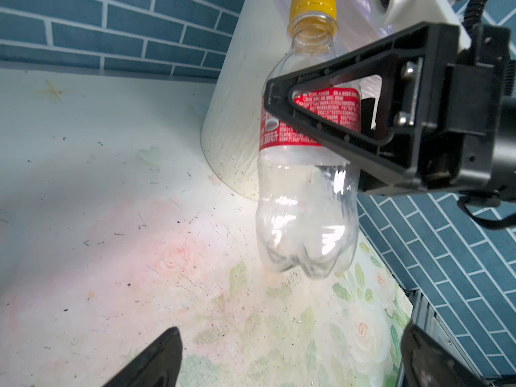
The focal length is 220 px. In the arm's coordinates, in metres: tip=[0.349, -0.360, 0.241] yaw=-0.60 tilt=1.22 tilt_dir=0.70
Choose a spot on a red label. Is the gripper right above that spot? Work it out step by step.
Red label: at (333, 102)
Spot straight below the gripper: (161, 373)
Offset right in the image ≈ -0.002 m
Offset up in the image ≈ 0.102 m
Image right, in the arm's axes = (cos(yaw), sin(yaw)) = (cos(-0.60), sin(-0.60)) = (0.825, -0.565)
Image up, in the arm's axes = (-sin(yaw), cos(yaw)) = (0.565, 0.825)
Move = offset right × image right + offset up × image up = -0.002 × (0.825, -0.565) + 0.102 × (0.565, 0.825) = (0.056, 0.085) m
New position = tip + move = (0.349, -0.360) + (0.056, 0.085) = (0.405, -0.275) m
Length of the move = √(0.056² + 0.085²) = 0.102 m
Lined up (within 0.02 m)? 0.102 ≥ 0.02, so no
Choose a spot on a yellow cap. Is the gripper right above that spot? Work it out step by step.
Yellow cap: at (320, 2)
Spot straight below the gripper: (161, 373)
Offset right in the image ≈ -0.022 m, ignoring height (the point only appears right of the landing spot because of the viewpoint)
Offset up in the image ≈ 0.168 m
Image right, in the arm's axes = (cos(yaw), sin(yaw)) = (cos(-0.60), sin(-0.60)) = (0.825, -0.565)
Image up, in the arm's axes = (-sin(yaw), cos(yaw)) = (0.565, 0.825)
Move = offset right × image right + offset up × image up = -0.022 × (0.825, -0.565) + 0.168 × (0.565, 0.825) = (0.077, 0.151) m
New position = tip + move = (0.349, -0.360) + (0.077, 0.151) = (0.426, -0.209) m
Length of the move = √(0.077² + 0.151²) = 0.169 m
Lined up (within 0.02 m)? 0.169 ≥ 0.02, so no
